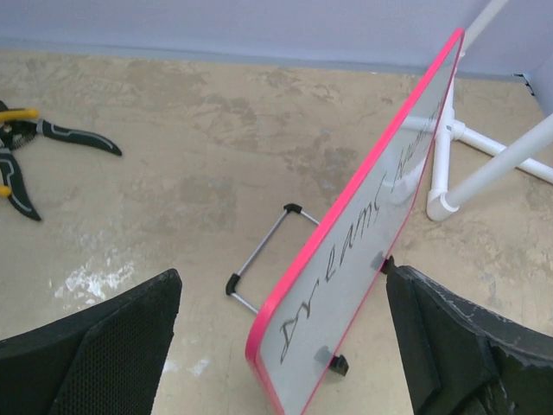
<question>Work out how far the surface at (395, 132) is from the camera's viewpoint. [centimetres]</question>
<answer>24.3 cm</answer>
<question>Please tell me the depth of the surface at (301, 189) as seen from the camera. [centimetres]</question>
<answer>53.9 cm</answer>
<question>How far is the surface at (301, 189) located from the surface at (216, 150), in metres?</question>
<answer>0.133 m</answer>
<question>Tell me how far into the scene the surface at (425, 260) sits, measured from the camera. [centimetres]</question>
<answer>52.9 cm</answer>
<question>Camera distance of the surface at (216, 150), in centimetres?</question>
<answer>53.7 cm</answer>
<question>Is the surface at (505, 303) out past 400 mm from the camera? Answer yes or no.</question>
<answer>yes</answer>
